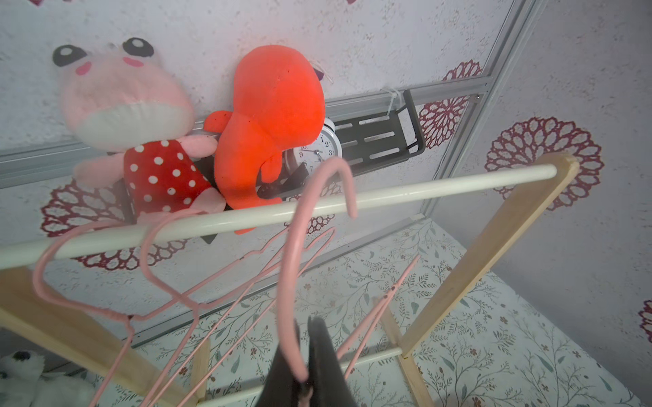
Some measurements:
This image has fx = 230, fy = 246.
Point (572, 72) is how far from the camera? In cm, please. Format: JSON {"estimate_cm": 45.5}
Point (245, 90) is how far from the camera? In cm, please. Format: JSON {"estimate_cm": 26.4}
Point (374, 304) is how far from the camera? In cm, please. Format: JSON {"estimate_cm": 56.2}
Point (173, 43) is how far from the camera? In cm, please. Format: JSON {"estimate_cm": 27.6}
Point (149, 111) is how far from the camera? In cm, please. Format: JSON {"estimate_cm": 22.7}
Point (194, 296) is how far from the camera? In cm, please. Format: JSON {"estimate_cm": 54.7}
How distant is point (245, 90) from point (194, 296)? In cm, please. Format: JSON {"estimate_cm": 48.3}
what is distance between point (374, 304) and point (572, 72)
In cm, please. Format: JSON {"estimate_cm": 61.3}
